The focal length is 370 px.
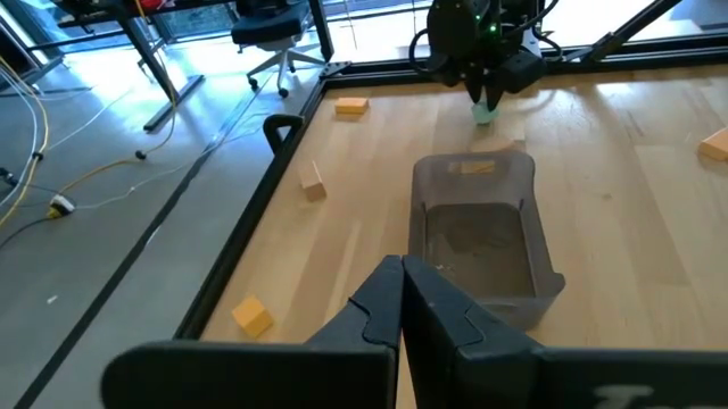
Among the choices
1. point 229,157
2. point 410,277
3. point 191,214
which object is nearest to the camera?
point 410,277

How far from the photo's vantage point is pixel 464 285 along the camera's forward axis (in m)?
0.423

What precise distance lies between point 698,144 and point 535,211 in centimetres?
28.2

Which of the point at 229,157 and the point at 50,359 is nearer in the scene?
the point at 50,359

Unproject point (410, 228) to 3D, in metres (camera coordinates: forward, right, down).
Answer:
(0.478, 0.055, 0.027)

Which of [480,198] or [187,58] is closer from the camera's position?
[480,198]

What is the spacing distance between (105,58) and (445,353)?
213.64 inches

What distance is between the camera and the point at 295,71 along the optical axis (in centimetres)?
307.9

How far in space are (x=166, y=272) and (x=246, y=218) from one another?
143.2 cm

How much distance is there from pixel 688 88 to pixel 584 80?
149 mm

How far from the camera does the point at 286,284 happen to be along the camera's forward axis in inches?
18.63

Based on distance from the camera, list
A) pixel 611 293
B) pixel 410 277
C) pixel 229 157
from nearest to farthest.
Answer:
pixel 410 277 < pixel 611 293 < pixel 229 157

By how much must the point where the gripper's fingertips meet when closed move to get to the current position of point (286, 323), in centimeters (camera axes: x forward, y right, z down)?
(32.5, -10.6, 11.7)

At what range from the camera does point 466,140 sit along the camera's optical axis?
59.8cm

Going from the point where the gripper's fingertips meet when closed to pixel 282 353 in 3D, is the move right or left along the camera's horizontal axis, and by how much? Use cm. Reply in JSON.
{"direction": "left", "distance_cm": 1.8}

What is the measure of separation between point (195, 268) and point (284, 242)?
138.6 cm

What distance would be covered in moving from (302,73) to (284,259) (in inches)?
110.48

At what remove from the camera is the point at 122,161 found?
8.325ft

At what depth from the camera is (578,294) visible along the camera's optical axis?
391 mm

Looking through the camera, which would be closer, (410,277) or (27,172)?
(410,277)

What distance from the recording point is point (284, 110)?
261.0 centimetres

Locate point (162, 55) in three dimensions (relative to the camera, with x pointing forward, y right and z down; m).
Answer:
(3.963, -2.229, -1.667)

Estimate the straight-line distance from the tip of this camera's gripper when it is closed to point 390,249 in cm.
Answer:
37.3

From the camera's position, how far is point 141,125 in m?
2.884

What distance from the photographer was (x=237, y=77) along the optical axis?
319.7 cm

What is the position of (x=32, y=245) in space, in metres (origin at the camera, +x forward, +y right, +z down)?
(2.062, -1.895, 0.213)

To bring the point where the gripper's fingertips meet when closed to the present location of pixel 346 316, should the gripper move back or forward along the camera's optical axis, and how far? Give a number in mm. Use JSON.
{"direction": "back", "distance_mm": 41}
